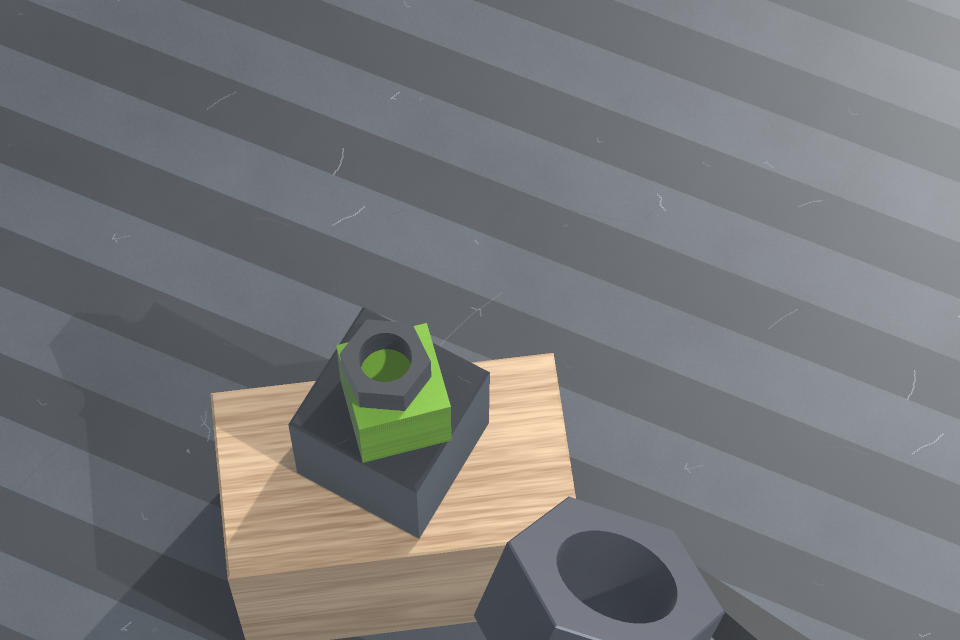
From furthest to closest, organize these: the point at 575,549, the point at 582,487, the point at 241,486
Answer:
1. the point at 582,487
2. the point at 241,486
3. the point at 575,549

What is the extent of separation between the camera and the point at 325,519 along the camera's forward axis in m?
0.657

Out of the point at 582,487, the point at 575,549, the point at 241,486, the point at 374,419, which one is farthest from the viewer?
the point at 582,487

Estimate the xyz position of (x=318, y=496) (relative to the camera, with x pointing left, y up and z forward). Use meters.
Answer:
(0.043, -0.047, 0.660)

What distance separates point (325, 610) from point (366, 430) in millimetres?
101

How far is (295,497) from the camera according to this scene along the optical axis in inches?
25.97

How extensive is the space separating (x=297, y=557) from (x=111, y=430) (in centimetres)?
11.1

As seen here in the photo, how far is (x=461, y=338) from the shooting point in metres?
0.753

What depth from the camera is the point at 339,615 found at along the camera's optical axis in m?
0.693

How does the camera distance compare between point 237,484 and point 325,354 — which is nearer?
point 237,484

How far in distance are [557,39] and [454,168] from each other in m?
0.057

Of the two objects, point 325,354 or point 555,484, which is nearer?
point 555,484

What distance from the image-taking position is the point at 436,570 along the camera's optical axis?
66.8 cm

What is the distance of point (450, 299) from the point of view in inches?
29.84

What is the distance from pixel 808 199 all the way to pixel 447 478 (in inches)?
7.21

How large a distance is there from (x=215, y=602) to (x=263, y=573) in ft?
0.236

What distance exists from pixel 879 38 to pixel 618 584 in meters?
0.425

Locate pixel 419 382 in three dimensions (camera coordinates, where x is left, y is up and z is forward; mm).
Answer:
(15, -15, 600)

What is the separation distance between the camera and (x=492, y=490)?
0.661m

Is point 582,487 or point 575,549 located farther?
point 582,487

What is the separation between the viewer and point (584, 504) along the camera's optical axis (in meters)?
0.405

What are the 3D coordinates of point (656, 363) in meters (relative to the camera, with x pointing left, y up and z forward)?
(-0.054, -0.013, 0.750)

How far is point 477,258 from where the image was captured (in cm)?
76.4
